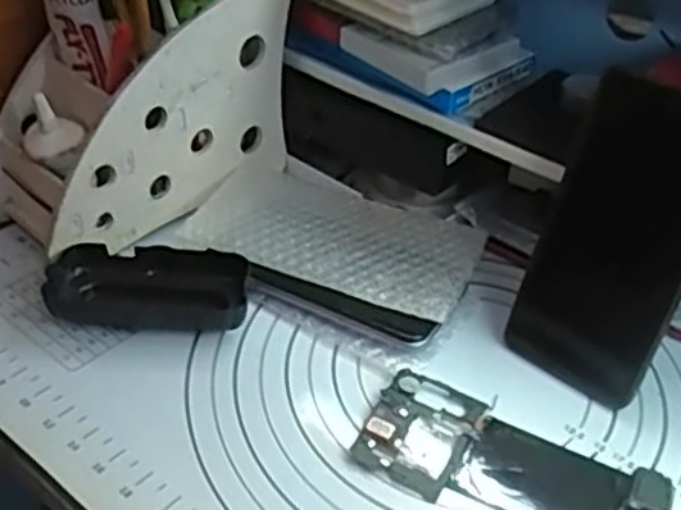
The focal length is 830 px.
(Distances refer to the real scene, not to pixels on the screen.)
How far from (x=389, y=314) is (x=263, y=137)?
0.551ft

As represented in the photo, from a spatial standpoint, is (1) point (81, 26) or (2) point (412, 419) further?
(1) point (81, 26)

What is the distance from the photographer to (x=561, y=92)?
1.621 ft

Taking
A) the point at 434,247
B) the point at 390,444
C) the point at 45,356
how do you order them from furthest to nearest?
the point at 434,247, the point at 45,356, the point at 390,444

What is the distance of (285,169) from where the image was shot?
1.889ft

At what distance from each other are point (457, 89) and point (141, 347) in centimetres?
23.1

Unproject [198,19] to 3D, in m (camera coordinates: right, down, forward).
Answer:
(-0.080, -0.132, 0.467)

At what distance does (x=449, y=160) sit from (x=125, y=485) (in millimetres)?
263

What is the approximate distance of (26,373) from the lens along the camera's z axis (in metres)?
0.438

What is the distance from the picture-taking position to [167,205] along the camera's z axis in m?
0.524

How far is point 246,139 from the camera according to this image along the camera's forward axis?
0.550 m

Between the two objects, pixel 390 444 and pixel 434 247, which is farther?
pixel 434 247

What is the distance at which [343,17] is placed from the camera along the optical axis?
0.501m

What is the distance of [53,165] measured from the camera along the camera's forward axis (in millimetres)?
475

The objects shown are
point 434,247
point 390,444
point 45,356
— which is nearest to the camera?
point 390,444

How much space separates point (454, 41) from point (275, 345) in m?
0.199

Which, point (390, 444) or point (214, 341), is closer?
point (390, 444)

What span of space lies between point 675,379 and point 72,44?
0.383 meters

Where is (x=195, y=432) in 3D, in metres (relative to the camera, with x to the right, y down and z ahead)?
(-0.072, 0.088, 0.413)

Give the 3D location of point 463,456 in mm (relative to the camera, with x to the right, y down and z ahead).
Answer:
(60, 99, 407)

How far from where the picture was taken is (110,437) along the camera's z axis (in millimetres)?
408

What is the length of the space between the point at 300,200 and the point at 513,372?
6.96 inches

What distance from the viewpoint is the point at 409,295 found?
46.6cm
